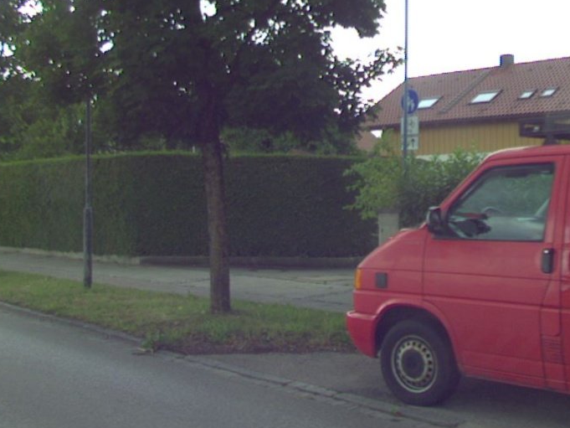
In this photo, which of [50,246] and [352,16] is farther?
[50,246]

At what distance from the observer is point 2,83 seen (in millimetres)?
14941

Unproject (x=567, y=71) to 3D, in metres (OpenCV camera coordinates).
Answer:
(12.61, -6.15, 36.57)

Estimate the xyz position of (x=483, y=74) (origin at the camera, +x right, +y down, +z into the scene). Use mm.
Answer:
(9689, -6601, 40322)

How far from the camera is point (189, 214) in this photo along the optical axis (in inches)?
663

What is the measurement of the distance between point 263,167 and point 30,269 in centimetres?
514

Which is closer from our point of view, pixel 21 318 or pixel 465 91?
pixel 21 318

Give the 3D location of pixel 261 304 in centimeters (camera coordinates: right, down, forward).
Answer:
(-29, 109, 1045)

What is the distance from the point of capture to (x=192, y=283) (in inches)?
549

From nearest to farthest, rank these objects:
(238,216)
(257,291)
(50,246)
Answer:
(257,291) < (238,216) < (50,246)

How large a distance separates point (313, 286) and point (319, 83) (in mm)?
5318

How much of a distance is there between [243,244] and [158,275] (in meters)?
2.22

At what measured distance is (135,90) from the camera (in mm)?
9236

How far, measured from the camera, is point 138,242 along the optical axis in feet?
55.7

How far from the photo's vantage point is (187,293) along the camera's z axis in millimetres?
12618

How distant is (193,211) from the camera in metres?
16.8

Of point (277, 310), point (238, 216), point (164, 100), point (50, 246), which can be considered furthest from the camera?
point (50, 246)

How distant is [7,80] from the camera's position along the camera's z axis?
588 inches

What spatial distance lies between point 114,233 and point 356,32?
31.8ft

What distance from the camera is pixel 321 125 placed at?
955cm

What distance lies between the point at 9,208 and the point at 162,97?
12.4 metres

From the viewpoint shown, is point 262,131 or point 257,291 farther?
point 257,291

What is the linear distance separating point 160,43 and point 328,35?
187 centimetres
